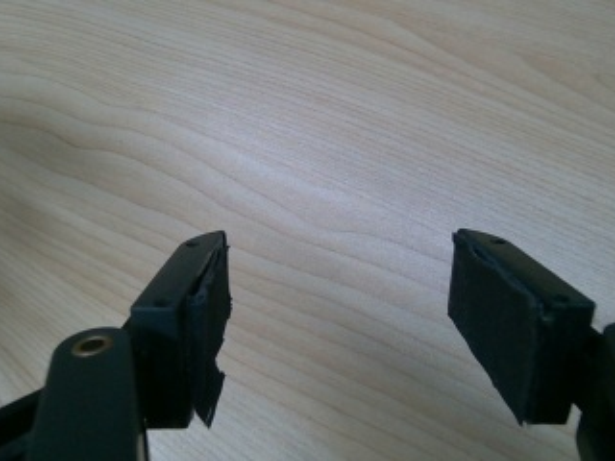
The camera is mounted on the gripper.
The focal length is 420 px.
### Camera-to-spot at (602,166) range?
16.6 cm

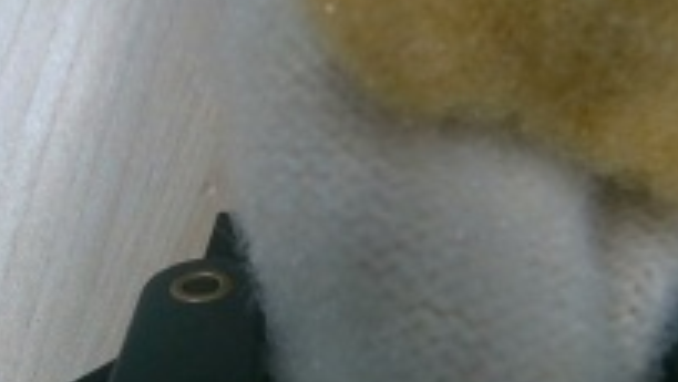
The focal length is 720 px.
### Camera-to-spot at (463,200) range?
6.5 cm

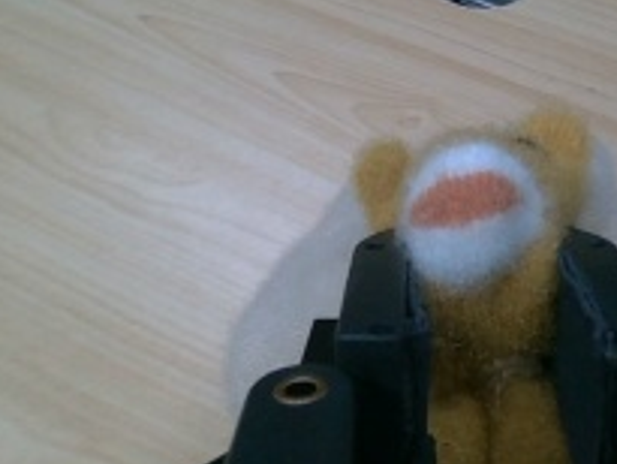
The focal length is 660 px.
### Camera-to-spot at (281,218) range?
24.4 cm

